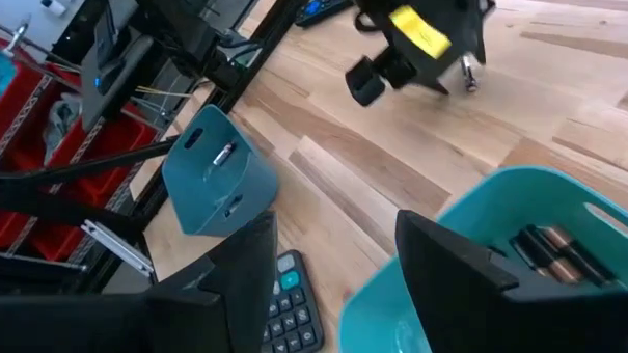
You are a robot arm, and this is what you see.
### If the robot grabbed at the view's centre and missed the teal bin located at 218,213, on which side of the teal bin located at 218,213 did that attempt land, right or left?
Right

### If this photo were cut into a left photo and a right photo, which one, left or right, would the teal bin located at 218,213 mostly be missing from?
Right

